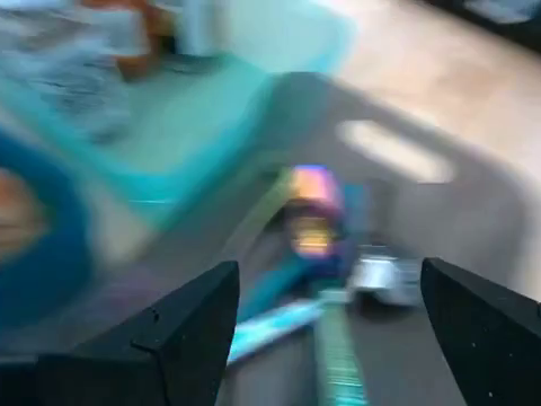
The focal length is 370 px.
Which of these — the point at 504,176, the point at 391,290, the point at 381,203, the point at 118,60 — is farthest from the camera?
the point at 118,60

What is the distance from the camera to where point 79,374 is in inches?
1.65

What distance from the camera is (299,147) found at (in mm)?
214

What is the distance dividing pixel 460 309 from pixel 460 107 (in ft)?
0.920

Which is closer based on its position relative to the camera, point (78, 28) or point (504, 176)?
point (504, 176)

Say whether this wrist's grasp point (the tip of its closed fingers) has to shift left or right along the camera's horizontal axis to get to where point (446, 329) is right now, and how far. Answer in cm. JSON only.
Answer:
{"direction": "right", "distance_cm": 2.7}

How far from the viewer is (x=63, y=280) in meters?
0.167

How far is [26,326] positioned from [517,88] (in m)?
0.412

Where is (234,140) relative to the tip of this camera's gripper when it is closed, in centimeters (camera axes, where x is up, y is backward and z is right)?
(5.2, -7.9, -3.5)

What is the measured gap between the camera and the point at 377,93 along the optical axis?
31.3 centimetres

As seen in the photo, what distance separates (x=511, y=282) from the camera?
0.448ft

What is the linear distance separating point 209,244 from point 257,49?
0.185 m

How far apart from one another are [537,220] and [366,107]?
0.298 ft

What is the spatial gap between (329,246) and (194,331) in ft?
0.411

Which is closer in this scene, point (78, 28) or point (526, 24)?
point (78, 28)

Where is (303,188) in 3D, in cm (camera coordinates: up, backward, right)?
(0.8, -21.9, 2.0)

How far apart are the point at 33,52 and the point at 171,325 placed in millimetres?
186

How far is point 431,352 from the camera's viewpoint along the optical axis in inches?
7.46

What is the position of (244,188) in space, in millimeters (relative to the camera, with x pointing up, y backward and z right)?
(9, -229, -16)

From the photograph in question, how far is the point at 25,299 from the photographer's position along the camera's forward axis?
15.0cm

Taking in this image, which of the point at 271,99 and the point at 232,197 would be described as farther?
the point at 232,197

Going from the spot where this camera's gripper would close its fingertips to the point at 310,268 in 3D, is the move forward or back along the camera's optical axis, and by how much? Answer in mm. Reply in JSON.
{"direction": "forward", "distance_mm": 85}

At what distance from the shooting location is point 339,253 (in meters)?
0.189

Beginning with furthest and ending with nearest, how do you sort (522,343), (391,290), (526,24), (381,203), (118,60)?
1. (526,24)
2. (118,60)
3. (381,203)
4. (391,290)
5. (522,343)

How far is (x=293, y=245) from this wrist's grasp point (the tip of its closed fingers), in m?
0.114

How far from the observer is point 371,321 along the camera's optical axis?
7.81 inches

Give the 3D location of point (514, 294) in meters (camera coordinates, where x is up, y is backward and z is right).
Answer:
(-0.020, -0.074, 0.052)
